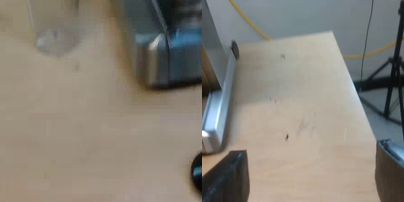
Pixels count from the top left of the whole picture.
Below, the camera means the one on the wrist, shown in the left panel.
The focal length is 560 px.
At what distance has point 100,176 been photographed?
16.10 inches

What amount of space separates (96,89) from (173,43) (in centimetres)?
7.7

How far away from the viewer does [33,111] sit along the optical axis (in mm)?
448

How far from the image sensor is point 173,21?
1.451ft

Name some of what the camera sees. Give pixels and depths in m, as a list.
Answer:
- espresso machine (154, 44): 0.430 m

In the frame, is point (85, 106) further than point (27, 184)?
Yes

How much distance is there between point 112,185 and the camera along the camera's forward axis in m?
0.404

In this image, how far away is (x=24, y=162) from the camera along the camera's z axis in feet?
1.367

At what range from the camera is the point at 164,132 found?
0.436 meters

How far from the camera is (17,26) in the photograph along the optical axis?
516 millimetres

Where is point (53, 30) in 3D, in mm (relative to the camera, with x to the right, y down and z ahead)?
(-40, -60, 470)

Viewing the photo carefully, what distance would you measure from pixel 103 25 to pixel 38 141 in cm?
14.5

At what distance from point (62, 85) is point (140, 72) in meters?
0.067

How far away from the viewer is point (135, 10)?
18.07 inches

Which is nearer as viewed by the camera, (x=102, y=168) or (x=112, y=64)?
(x=102, y=168)

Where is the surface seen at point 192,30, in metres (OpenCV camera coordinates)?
(0.072, -0.055, 0.437)

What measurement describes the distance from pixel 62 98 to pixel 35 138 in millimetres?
46
